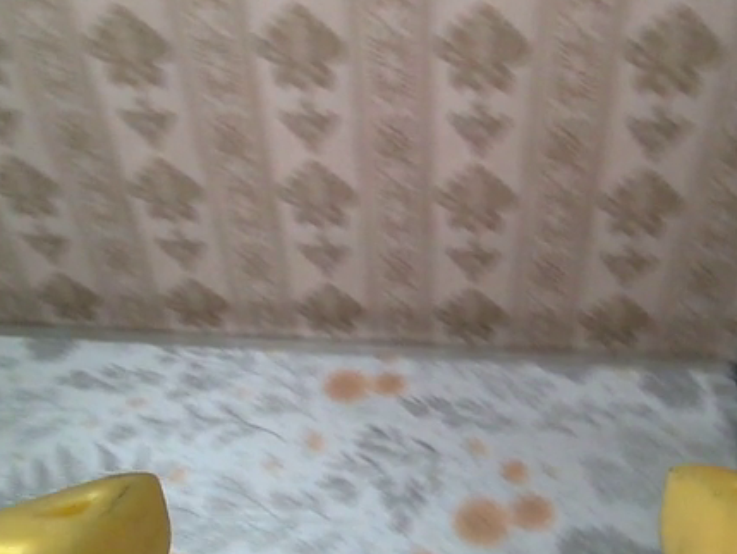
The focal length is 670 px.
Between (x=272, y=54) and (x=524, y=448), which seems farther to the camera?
(x=524, y=448)

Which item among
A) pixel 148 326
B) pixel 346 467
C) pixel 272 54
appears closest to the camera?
pixel 272 54

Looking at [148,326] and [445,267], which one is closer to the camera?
[445,267]

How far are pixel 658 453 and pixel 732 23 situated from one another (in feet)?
1.134

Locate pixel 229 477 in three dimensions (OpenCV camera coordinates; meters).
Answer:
(-0.115, 0.166, 0.570)

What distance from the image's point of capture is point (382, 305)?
674 millimetres

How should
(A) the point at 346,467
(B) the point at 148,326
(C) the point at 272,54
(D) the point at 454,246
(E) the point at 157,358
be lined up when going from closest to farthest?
(C) the point at 272,54, (A) the point at 346,467, (D) the point at 454,246, (E) the point at 157,358, (B) the point at 148,326

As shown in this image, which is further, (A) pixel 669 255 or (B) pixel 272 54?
(A) pixel 669 255

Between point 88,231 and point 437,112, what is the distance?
0.364 m

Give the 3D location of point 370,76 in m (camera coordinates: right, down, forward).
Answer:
(0.002, -0.159, 0.526)

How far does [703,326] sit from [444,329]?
0.253 metres

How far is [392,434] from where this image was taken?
1.941 feet

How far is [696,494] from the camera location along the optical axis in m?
0.082

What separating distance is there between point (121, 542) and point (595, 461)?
1.753 ft

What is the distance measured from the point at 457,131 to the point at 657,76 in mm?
159

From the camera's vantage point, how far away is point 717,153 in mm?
524

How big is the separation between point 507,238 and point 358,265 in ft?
0.475

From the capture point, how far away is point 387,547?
51.2cm

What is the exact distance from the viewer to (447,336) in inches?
27.13

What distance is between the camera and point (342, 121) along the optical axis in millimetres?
554

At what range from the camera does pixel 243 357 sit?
67.7cm

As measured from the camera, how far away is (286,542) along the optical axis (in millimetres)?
522

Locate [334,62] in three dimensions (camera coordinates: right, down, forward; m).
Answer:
(-0.027, -0.168, 0.523)
